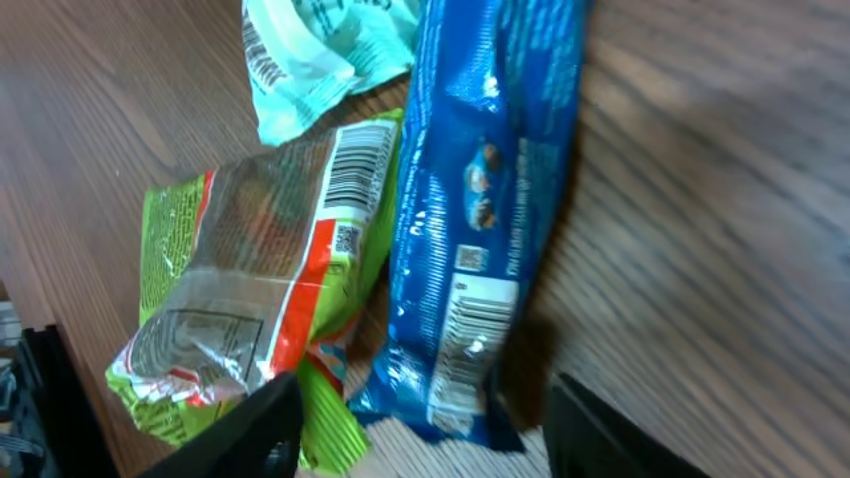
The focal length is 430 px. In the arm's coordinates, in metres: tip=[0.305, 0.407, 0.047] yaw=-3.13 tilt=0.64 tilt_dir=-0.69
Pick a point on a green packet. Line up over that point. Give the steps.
Green packet: pixel (267, 234)
Where the gripper would land: (453, 371)
Error right in the picture ~ -0.069 m
Error up in the picture ~ 0.034 m
Picture right, in the arm's axes = (cos(yaw), sin(yaw)) = (cos(-3.13), sin(-3.13)) = (-1.000, -0.012)
Picture up, in the arm's axes = (-sin(yaw), cos(yaw)) = (0.012, -1.000)
Move = error right * picture right + error up * picture up = -0.069 * (-1.000, -0.012) + 0.034 * (0.012, -1.000) = (0.069, -0.033) m
Target = tip + move = (0.305, 0.407) + (0.069, -0.033) = (0.374, 0.374) m
Distance to move = sqrt(0.069**2 + (-0.033)**2) = 0.076 m
Already lined up (within 0.02 m)? 0.076 >= 0.02, so no
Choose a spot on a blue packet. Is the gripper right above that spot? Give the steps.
Blue packet: pixel (497, 71)
Where the gripper would land: (453, 371)
Error right in the picture ~ 0.011 m
Error up in the picture ~ 0.075 m
Picture right, in the arm's axes = (cos(yaw), sin(yaw)) = (cos(-3.13), sin(-3.13)) = (-1.000, -0.012)
Picture up, in the arm's axes = (-sin(yaw), cos(yaw)) = (0.012, -1.000)
Move = error right * picture right + error up * picture up = 0.011 * (-1.000, -0.012) + 0.075 * (0.012, -1.000) = (-0.010, -0.075) m
Target = tip + move = (0.305, 0.407) + (-0.010, -0.075) = (0.295, 0.332) m
Distance to move = sqrt((-0.010)**2 + (-0.075)**2) = 0.076 m
Lined up (within 0.02 m)? 0.076 >= 0.02, so no
